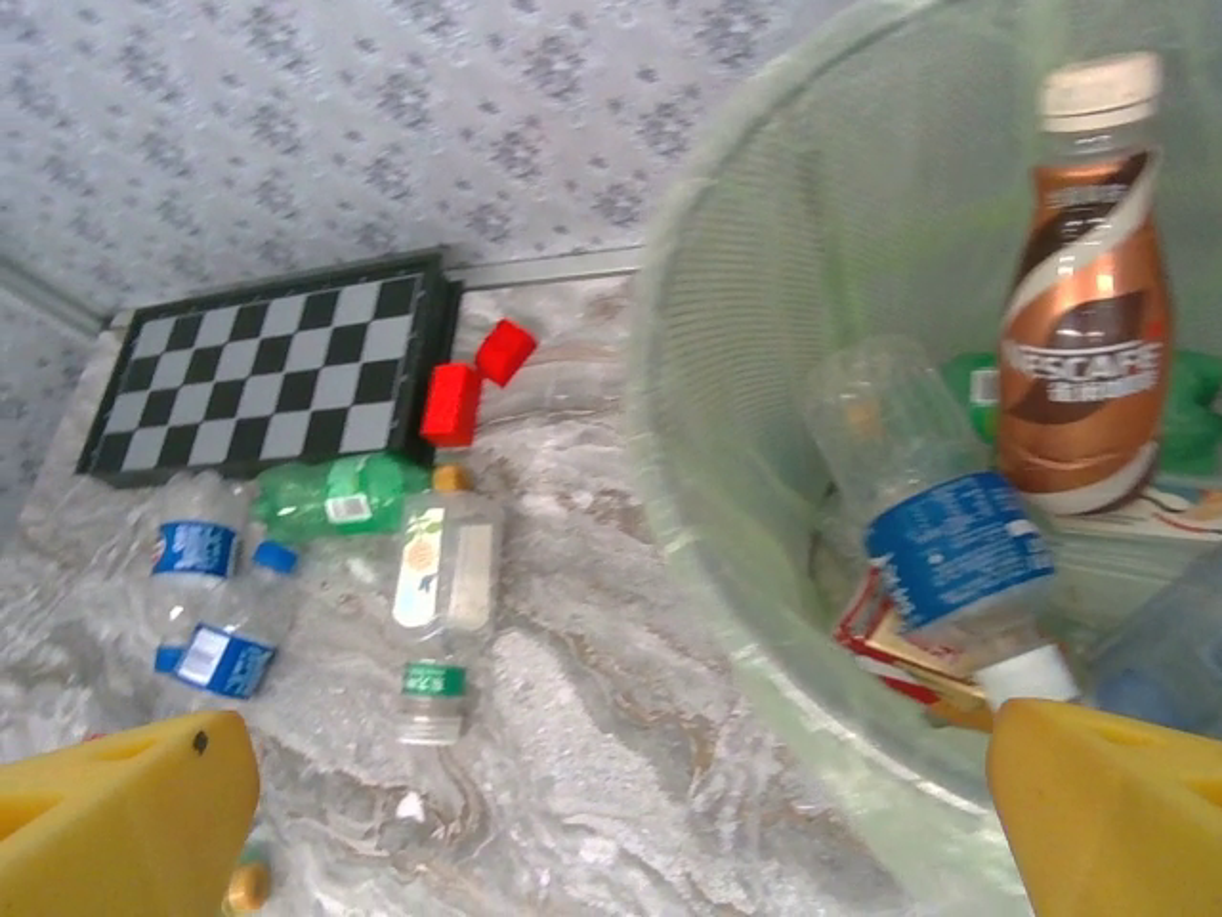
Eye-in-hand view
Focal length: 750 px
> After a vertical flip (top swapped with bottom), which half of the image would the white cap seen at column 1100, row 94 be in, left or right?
right
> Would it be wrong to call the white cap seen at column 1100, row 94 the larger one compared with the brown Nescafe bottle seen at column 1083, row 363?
yes
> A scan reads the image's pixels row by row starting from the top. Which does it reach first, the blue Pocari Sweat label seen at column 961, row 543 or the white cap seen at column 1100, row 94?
the white cap
